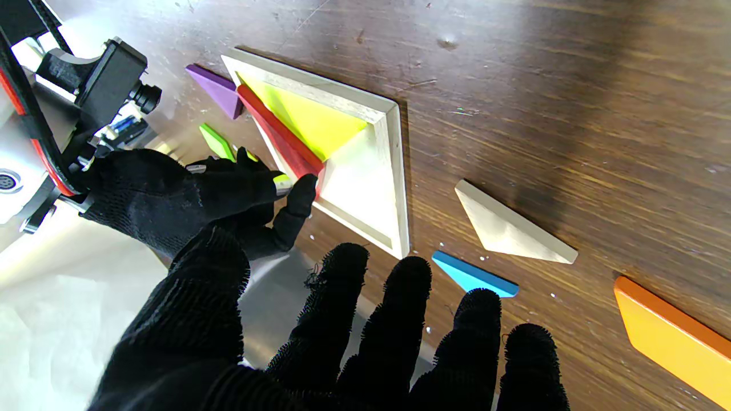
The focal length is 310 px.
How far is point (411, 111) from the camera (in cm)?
16.9
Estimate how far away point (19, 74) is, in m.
0.128
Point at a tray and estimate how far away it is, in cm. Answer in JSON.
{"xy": [393, 172], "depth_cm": 20.5}
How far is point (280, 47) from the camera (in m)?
0.207
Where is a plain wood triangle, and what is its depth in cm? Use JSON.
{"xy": [507, 228], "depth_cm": 17.2}
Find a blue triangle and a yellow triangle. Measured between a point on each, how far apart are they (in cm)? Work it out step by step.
Blue triangle: at (473, 277), depth ~ 23.6 cm
Yellow triangle: at (313, 120), depth ~ 22.6 cm
Difference in the image plane ~ 16.6 cm
Depth difference = 23.6 - 22.6 = 1.0 cm
Straight-line distance = sqrt(difference in the image plane**2 + depth difference**2) = sqrt(16.6**2 + 1.0**2) = 16.6 cm
